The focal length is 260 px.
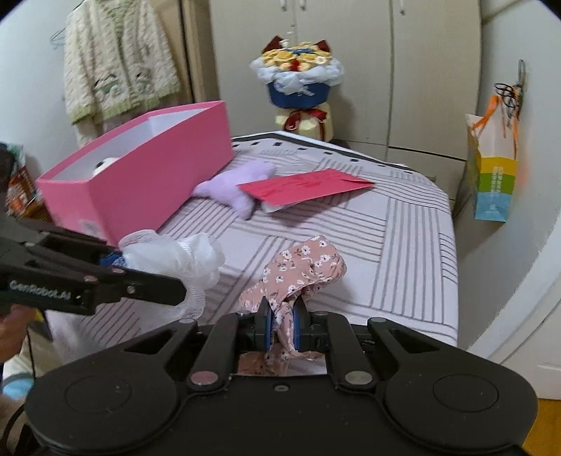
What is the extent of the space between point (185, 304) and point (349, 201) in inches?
9.99

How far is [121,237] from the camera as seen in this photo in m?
0.257

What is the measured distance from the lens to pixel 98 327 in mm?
206

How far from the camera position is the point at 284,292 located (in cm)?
13.1

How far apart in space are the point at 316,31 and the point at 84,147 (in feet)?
2.782

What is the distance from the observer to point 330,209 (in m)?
0.325

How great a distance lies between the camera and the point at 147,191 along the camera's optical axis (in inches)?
11.07

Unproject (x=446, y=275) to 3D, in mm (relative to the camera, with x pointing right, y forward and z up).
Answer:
(177, 237, -32)

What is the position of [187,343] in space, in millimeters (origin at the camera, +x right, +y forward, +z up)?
(-31, 79, -33)

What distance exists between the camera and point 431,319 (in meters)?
0.200

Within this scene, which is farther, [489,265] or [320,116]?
[320,116]

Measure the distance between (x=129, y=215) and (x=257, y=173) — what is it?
181 millimetres

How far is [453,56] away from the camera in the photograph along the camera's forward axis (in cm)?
58.8

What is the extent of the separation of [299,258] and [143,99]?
3.952 feet

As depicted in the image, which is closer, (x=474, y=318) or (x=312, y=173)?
(x=312, y=173)

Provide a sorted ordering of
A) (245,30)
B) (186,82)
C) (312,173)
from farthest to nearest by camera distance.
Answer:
(186,82) → (245,30) → (312,173)

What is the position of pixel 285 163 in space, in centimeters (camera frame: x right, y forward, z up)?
(1.0, 43.9, 14.0)

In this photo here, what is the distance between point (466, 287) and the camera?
74.2 cm

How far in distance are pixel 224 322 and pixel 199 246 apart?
90 millimetres

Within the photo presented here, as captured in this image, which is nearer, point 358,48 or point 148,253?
point 148,253

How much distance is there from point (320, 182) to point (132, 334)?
28.3 cm

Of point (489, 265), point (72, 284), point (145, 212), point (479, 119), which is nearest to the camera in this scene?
point (72, 284)

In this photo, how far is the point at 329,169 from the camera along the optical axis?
397 millimetres
